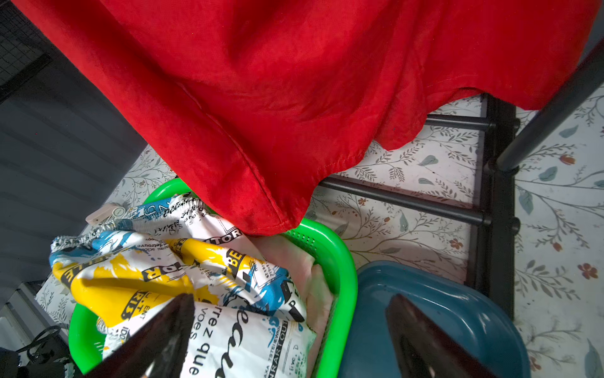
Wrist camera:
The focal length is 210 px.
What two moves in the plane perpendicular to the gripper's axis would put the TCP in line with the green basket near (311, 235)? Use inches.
right 0.9 in; down 3.5 in
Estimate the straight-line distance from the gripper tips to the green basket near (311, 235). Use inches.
7.1 in
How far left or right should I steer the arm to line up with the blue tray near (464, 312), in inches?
right 7.9 in
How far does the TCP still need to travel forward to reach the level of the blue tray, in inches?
3.9 in
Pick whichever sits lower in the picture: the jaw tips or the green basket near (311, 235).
the jaw tips
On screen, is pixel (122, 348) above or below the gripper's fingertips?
below
